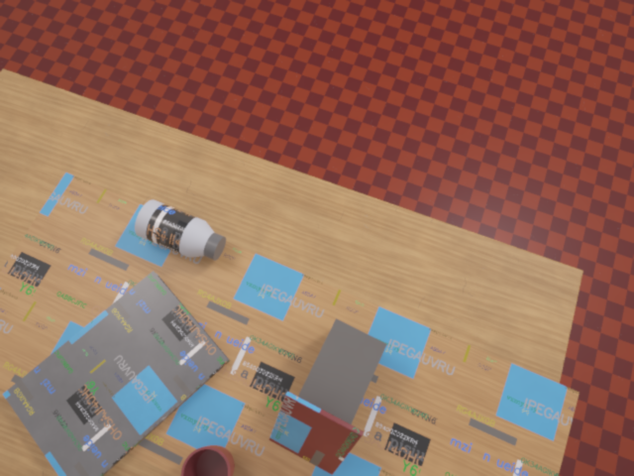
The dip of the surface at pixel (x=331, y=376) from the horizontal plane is 0 deg.
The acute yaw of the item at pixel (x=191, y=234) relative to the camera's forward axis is 68 deg.
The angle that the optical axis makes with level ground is 72 deg.
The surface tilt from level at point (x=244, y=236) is 0 deg.
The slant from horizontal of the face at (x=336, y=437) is 64 deg.
